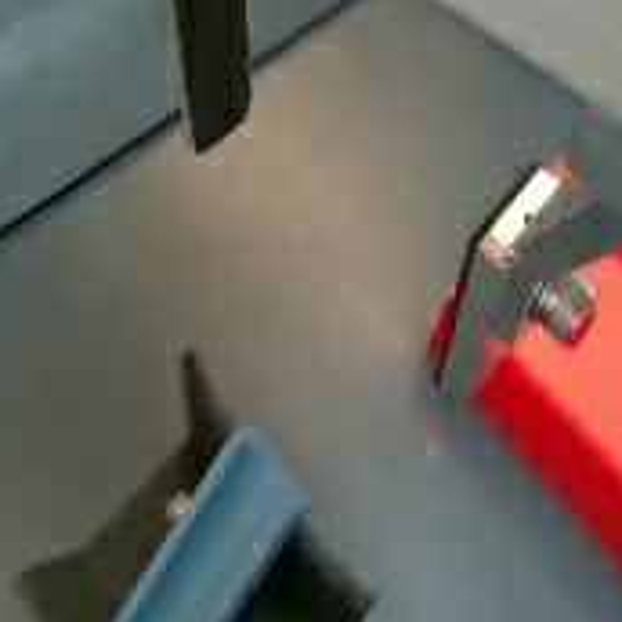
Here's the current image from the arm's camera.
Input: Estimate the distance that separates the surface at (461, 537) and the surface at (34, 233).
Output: 306 millimetres.
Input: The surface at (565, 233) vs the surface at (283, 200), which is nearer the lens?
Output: The surface at (565, 233).
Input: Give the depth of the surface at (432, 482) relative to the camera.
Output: 332 millimetres.
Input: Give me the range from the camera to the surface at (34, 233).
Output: 371 millimetres.
